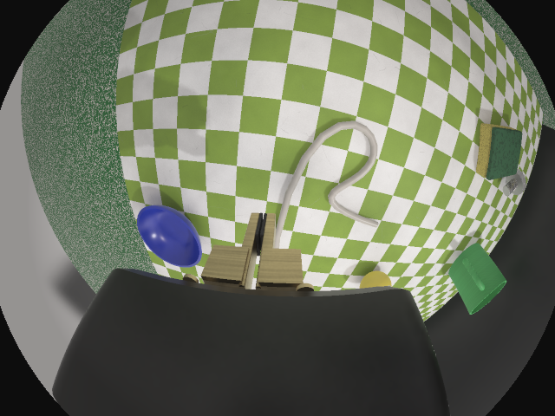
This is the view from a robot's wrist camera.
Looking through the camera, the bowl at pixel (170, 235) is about 0.197 metres away.
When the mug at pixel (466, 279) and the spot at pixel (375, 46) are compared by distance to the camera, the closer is the spot at pixel (375, 46).
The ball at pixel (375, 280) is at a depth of 0.182 metres.
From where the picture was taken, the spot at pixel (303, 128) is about 0.130 metres away.
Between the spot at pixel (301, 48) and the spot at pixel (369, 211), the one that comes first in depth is the spot at pixel (301, 48).
